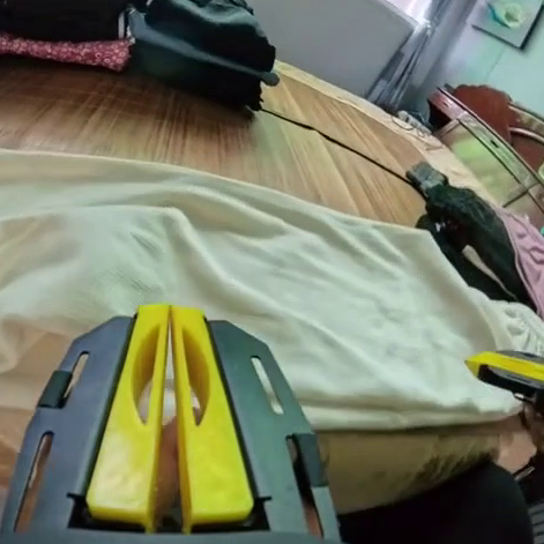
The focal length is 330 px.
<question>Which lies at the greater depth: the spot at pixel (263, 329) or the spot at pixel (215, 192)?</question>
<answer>The farther one is the spot at pixel (215, 192).</answer>
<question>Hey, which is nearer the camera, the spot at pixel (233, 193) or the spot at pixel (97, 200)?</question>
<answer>Looks like the spot at pixel (97, 200).</answer>
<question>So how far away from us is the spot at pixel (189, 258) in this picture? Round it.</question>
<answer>Estimated at 0.29 m.</answer>
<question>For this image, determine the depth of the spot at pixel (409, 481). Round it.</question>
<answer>Around 0.35 m.</answer>
